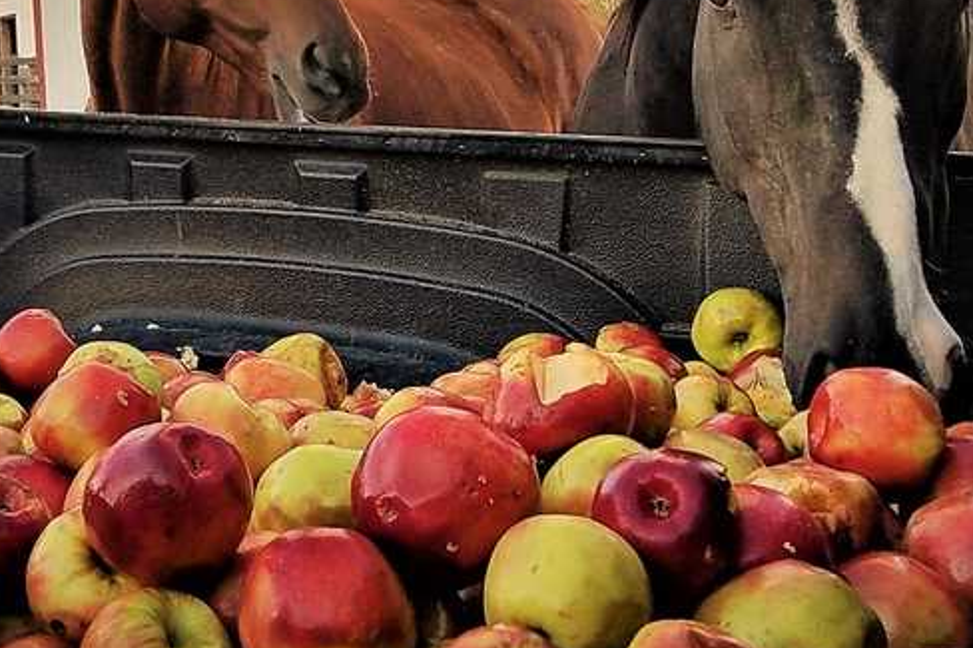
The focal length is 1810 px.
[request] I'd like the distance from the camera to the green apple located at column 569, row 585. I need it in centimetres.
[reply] 78.0 centimetres
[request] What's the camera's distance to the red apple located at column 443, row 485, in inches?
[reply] 32.4 inches
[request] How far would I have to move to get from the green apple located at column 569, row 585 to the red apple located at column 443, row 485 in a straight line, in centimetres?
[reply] 7.8 centimetres
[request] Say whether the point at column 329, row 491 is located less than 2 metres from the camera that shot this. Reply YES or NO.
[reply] YES
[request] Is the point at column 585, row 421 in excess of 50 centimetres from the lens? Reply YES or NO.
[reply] YES
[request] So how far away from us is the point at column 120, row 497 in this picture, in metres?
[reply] 0.807 metres
